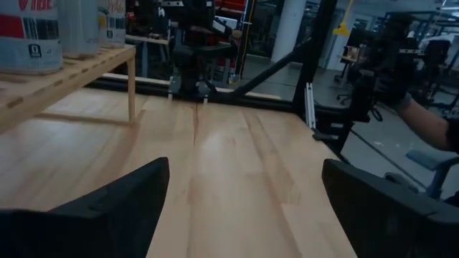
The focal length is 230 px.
In the wrist image, what vertical offset does the tall white can located at 31,49 have from the end effector's pointing axis? Use a full sentence.
Answer:
The TCP, moving up or down in the tool frame to center on the tall white can located at 31,49, needs to go 5cm up.
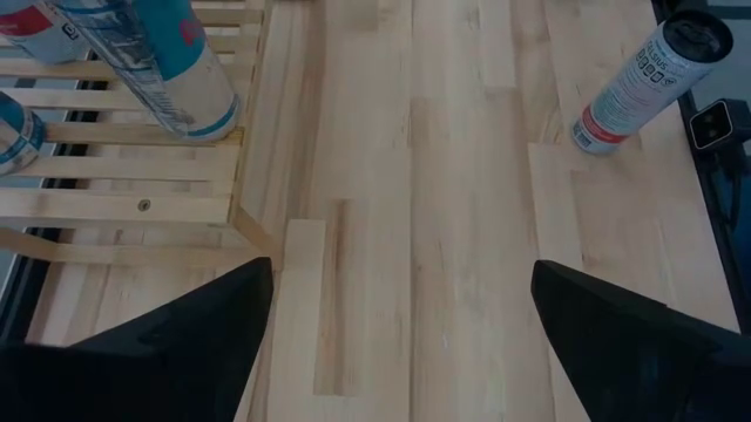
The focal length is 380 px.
In the wrist image, what vertical offset does the white-and-red can located at 35,27 have from the end effector's pointing axis? Use a full sentence.
Answer:
The TCP, moving up or down in the tool frame to center on the white-and-red can located at 35,27, needs to go 9cm up.
